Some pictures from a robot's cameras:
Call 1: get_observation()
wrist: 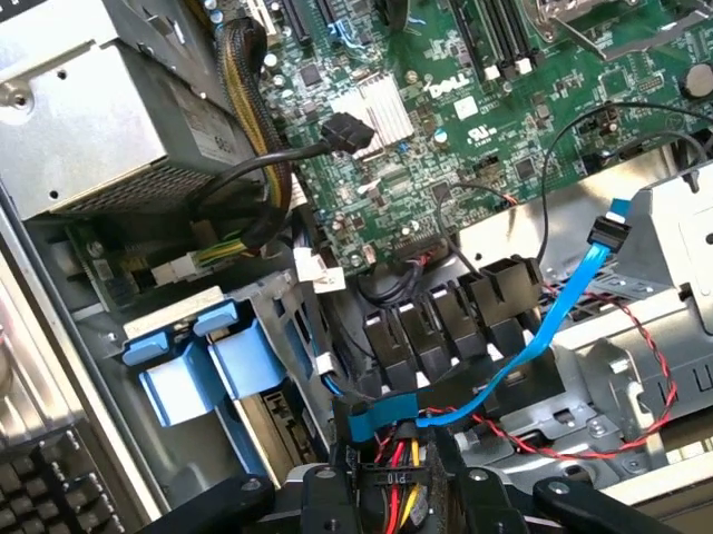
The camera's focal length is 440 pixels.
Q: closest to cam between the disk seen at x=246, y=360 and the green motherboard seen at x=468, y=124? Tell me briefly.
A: The nearer one is the disk.
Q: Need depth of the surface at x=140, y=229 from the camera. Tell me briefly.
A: 22.2 cm, roughly.
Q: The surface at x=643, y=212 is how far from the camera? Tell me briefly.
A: I'd say 22.7 cm.
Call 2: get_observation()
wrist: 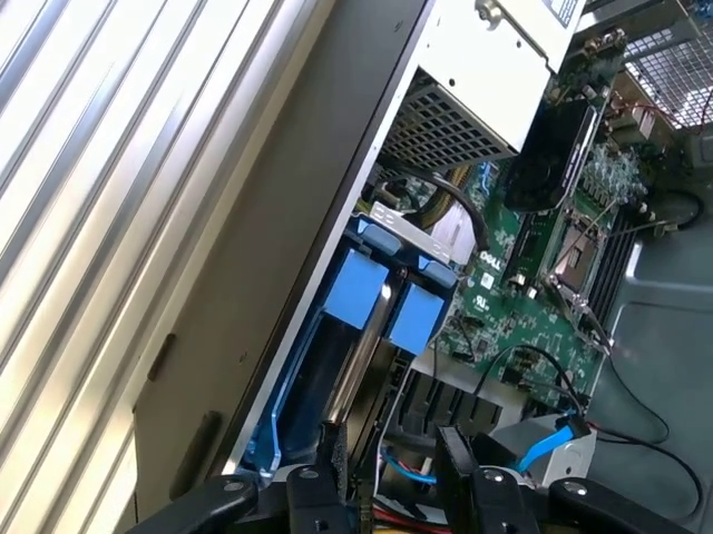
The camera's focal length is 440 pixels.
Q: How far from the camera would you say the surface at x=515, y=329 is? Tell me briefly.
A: About 41.1 cm.
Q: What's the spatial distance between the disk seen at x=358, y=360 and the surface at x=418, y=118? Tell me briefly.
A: I get 11.2 cm.
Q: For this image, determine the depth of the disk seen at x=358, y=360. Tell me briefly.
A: Close to 18.0 cm.
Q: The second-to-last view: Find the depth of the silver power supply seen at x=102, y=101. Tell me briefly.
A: Approximately 15.7 cm.
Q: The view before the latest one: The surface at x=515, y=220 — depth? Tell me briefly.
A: Depth: 31.8 cm.
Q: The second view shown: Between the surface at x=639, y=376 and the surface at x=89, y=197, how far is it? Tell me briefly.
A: roughly 50.0 cm
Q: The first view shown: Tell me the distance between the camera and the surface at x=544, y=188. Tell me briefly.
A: Its depth is about 28.9 cm.
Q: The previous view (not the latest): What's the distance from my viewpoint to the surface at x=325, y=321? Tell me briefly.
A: 27.1 cm.
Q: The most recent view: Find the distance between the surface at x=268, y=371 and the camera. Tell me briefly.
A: That's 14.2 cm.
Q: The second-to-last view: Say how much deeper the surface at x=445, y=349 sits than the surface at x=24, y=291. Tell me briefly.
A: I'd say 7.7 cm.
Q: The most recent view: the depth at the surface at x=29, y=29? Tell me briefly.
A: It's roughly 24.5 cm from the lens.
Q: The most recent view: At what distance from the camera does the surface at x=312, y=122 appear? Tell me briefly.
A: Roughly 22.2 cm.
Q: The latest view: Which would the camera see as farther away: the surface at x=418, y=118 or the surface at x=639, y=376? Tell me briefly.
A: Probably the surface at x=639, y=376.
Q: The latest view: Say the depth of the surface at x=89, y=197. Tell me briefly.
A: It's roughly 26.4 cm from the lens.
